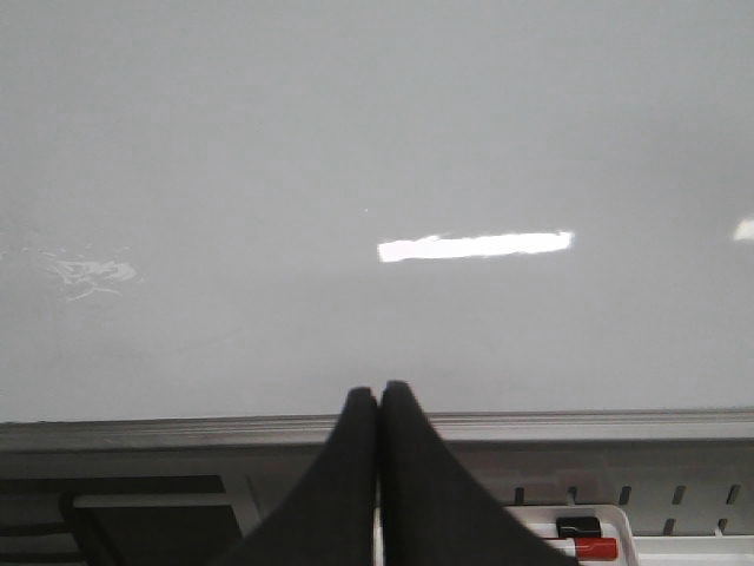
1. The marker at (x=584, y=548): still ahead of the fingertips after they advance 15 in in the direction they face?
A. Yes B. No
B. No
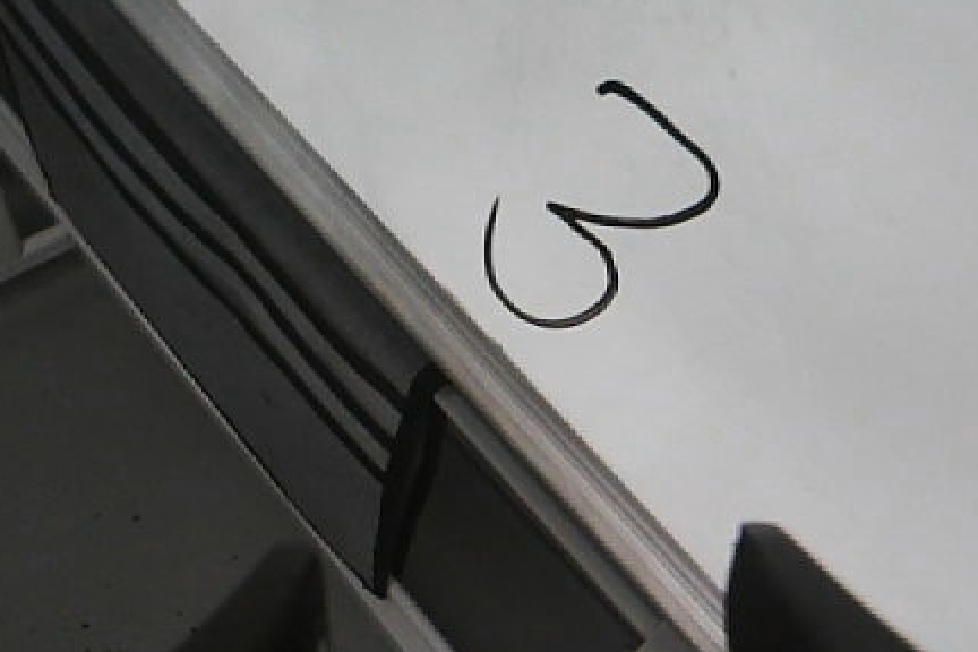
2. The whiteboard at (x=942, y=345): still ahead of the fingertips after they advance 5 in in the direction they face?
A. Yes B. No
A. Yes
